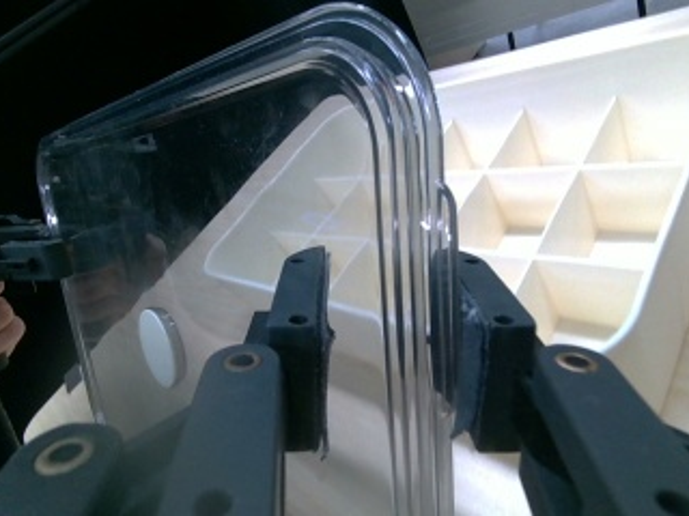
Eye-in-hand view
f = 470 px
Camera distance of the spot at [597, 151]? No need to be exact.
~0.26 m.

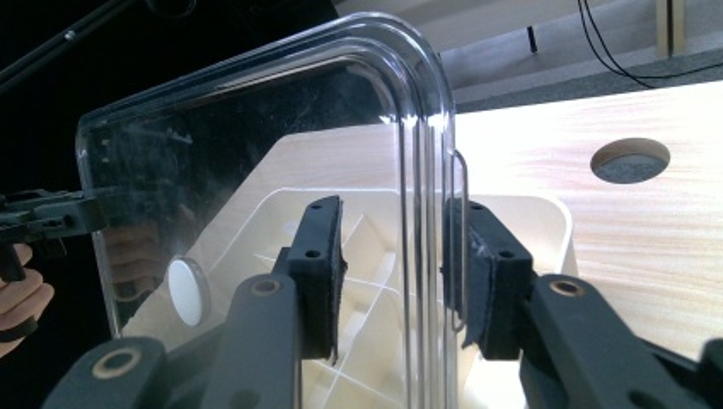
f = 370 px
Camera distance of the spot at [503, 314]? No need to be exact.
~0.07 m.

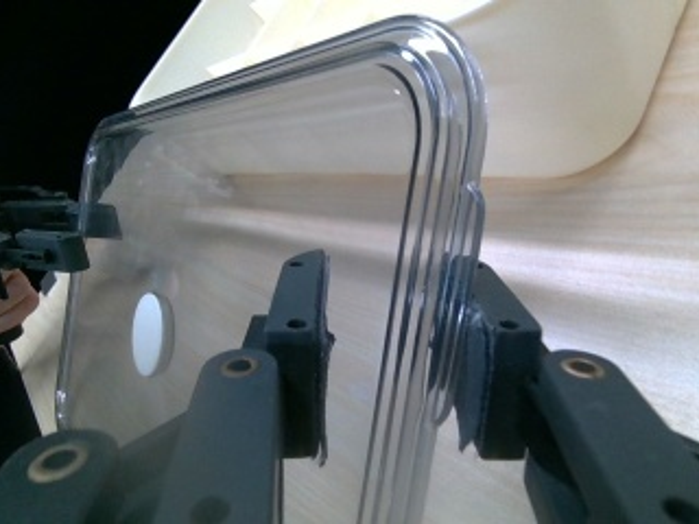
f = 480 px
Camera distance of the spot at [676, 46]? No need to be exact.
~0.16 m.

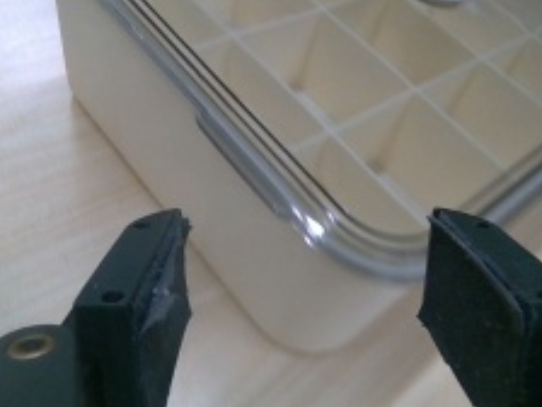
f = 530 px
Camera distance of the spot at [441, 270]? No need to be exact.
~0.10 m.

